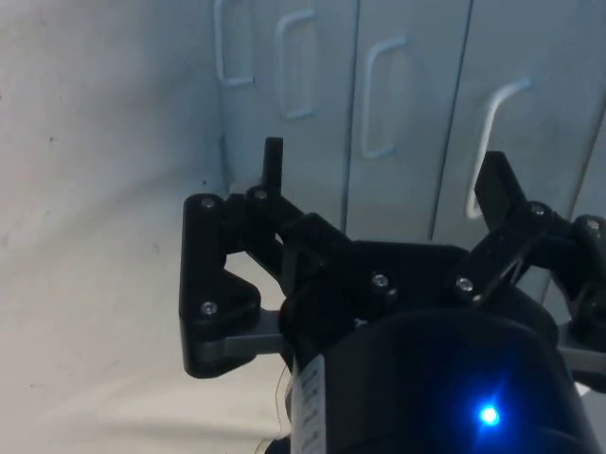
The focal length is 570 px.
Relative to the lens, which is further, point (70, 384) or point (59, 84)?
point (70, 384)

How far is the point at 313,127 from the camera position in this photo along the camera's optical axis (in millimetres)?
404

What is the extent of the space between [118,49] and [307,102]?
0.512 ft

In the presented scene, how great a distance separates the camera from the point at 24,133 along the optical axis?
425mm

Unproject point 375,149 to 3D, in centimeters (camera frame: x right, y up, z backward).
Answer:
(4.4, 5.5, -36.2)

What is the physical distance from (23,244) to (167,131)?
0.484 feet

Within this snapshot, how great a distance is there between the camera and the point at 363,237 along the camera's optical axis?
40.4cm

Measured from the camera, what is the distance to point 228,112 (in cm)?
50.8

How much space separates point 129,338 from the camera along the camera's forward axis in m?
0.578

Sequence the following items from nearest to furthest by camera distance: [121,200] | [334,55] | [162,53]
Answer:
[334,55], [162,53], [121,200]

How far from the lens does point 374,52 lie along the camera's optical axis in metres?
0.331

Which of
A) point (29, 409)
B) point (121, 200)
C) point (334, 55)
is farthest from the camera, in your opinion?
point (29, 409)

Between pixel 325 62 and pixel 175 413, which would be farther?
pixel 175 413

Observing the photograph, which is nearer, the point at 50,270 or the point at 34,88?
the point at 34,88

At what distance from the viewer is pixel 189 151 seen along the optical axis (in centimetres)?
52.0

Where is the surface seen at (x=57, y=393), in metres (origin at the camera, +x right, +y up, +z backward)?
(-0.236, -0.150, -0.554)

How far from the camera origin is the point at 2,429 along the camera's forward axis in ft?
1.748

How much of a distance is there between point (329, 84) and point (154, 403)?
43.2 cm

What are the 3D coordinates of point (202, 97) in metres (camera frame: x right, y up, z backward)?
(-0.090, 0.121, -0.502)

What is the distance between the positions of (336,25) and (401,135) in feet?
0.260

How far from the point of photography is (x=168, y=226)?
21.35 inches

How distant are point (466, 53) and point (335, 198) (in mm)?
155

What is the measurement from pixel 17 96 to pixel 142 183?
0.124 meters
